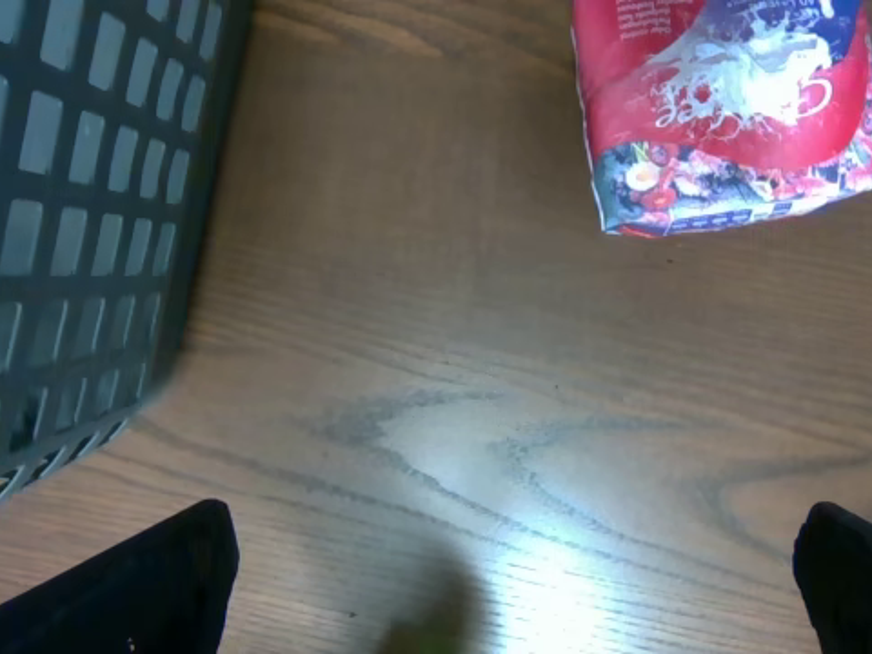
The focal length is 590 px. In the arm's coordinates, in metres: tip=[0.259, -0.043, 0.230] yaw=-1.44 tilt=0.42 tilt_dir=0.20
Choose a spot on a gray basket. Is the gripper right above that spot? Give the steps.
Gray basket: at (80, 84)
Going straight down, the gripper lands at: (522, 371)
Gap right in the image ≈ -0.158 m
Gap up in the image ≈ 0.116 m
Image right, in the arm's axes = (cos(yaw), sin(yaw)) = (cos(-1.44), sin(-1.44)) = (0.130, -0.991)
Image up, in the arm's axes = (-sin(yaw), cos(yaw)) = (0.991, 0.130)
Move = gap right × image right + gap up × image up = -0.158 × (0.130, -0.991) + 0.116 × (0.991, 0.130) = (0.094, 0.172) m
Target = tip + move = (0.259, -0.043) + (0.094, 0.172) = (0.353, 0.129) m
Distance to move = √(0.094² + 0.172²) = 0.196 m
Lined up (within 0.02 m)? 0.196 ≥ 0.02, so no
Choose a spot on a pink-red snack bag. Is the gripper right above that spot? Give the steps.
Pink-red snack bag: at (731, 84)
Going straight down, the gripper lands at: (522, 371)
Gap right in the image ≈ 0.093 m
Gap up in the image ≈ 0.137 m
Image right, in the arm's axes = (cos(yaw), sin(yaw)) = (cos(-1.44), sin(-1.44)) = (0.130, -0.991)
Image up, in the arm's axes = (-sin(yaw), cos(yaw)) = (0.991, 0.130)
Move = gap right × image right + gap up × image up = 0.093 × (0.130, -0.991) + 0.137 × (0.991, 0.130) = (0.148, -0.074) m
Target = tip + move = (0.259, -0.043) + (0.148, -0.074) = (0.407, -0.117) m
Distance to move = √(0.148² + (-0.074)²) = 0.165 m
Lined up (within 0.02 m)? 0.165 ≥ 0.02, so no
